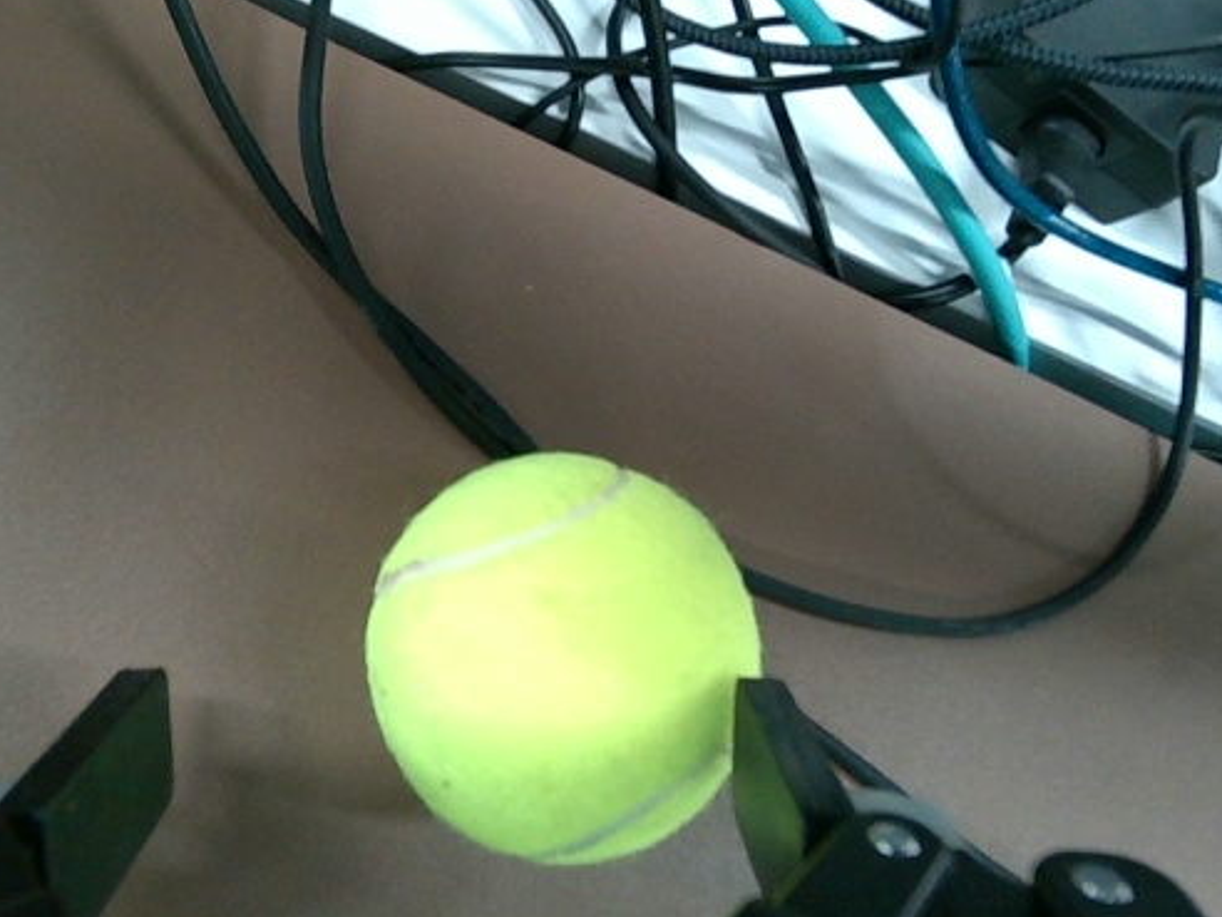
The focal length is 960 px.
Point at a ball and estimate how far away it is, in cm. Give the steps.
Location: (565, 657)
Opposite edges: (497, 850), (621, 469)
Size in the image = sqrt((621 - 497)^2 + (850 - 469)^2) = 401 px
Physical size: about 6.3 cm
Distance = focal length * physical size / size in the image = 960 * 6.3 / 401 = 15.1 cm
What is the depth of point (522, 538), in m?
0.15
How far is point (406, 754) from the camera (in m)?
0.15
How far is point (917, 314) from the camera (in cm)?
28.5
